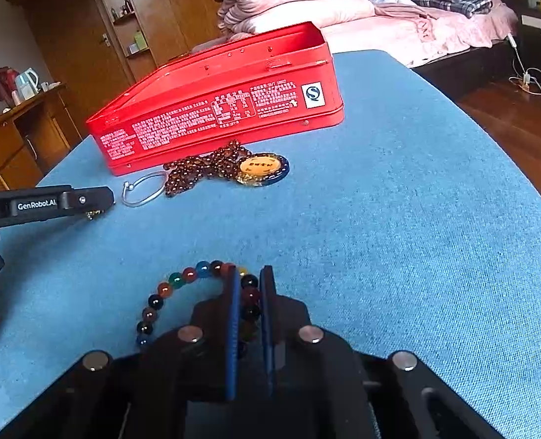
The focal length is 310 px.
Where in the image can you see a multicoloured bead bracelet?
[166, 291]

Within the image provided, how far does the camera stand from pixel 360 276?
5.00 inches

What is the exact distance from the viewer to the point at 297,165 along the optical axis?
21.0 centimetres

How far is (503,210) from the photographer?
0.411 ft

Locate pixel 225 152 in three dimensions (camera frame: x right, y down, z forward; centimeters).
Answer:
(-3.5, -5.3, 23.3)

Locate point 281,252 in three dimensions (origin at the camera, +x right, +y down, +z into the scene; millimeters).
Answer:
(5, 16, 151)

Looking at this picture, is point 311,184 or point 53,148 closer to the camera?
point 311,184

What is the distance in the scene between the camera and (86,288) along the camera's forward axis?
16.7cm

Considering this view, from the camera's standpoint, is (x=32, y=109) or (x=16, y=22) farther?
(x=16, y=22)

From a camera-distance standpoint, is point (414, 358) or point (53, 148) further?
point (53, 148)

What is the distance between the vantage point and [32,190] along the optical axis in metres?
0.132

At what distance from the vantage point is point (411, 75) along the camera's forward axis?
0.983 ft

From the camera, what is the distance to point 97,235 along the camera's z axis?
0.697 feet

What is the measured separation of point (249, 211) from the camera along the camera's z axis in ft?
0.603

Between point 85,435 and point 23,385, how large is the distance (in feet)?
0.454

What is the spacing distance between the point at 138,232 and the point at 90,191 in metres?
0.052

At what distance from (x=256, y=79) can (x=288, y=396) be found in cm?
21.9

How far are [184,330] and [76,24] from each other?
423.3cm
